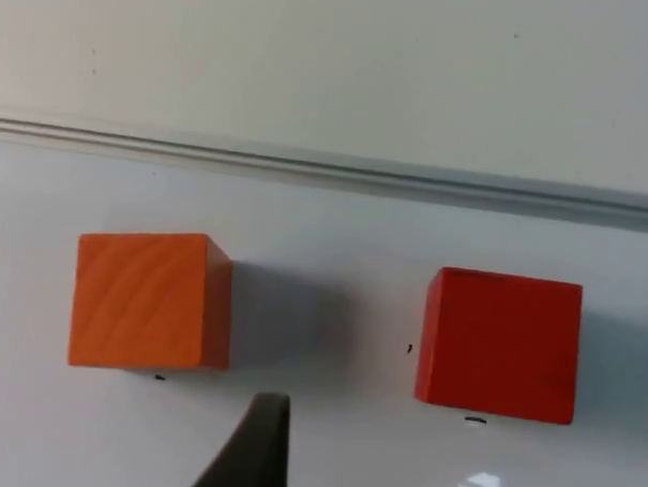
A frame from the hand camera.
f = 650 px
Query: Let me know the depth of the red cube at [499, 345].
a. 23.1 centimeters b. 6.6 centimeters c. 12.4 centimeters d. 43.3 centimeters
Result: a
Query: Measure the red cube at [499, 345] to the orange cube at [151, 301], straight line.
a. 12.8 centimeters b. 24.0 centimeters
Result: a
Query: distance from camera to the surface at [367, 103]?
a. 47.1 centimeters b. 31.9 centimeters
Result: b
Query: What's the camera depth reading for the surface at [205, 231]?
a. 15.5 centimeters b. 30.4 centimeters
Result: b
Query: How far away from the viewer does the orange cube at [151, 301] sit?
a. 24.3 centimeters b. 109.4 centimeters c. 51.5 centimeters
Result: a
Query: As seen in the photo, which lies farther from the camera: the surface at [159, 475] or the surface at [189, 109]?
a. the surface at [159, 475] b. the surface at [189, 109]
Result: b
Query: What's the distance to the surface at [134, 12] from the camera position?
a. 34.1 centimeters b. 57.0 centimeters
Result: a
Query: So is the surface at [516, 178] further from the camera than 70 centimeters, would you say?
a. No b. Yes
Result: a
